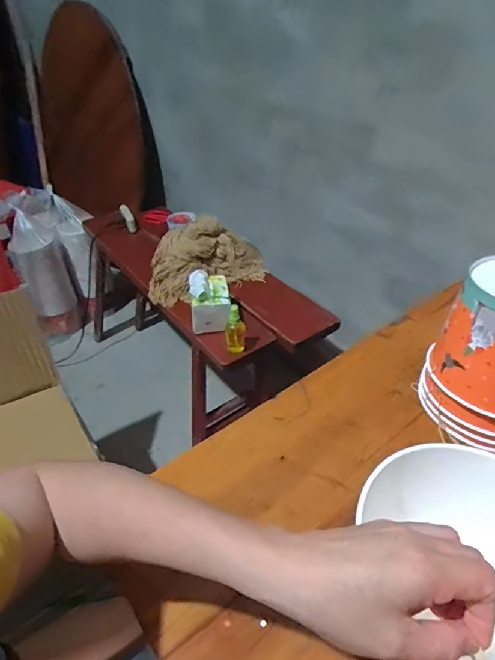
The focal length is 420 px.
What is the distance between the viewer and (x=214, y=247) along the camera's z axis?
1182mm

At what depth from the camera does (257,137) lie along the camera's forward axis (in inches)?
56.57

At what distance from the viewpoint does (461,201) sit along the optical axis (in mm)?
925

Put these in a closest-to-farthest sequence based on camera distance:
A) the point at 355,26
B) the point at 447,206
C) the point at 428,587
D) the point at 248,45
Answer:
the point at 428,587
the point at 447,206
the point at 355,26
the point at 248,45

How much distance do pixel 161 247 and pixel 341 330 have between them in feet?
1.86

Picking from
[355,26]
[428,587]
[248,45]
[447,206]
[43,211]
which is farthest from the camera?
[43,211]

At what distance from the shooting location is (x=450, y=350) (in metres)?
0.50

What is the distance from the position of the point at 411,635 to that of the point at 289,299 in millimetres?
907

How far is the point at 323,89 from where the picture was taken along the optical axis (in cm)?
119.1

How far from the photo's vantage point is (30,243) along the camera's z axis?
4.878 feet

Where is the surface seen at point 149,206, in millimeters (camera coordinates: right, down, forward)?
(-438, -554, 1867)

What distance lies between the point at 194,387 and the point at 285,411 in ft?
1.95

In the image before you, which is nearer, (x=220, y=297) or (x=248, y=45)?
(x=220, y=297)

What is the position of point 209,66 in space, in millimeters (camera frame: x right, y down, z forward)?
(-120, -828, 1309)

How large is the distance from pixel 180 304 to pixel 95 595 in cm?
70.5

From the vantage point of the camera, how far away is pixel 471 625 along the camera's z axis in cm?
24.0

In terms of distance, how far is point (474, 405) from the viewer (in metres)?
0.49

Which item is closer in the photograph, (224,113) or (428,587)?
(428,587)

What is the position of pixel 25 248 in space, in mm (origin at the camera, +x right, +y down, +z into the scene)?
(-808, -296, 1515)

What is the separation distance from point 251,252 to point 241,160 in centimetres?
50.6

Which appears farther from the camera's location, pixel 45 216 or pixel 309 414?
pixel 45 216

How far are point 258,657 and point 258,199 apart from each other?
1408 mm

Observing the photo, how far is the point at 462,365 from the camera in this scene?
0.48m
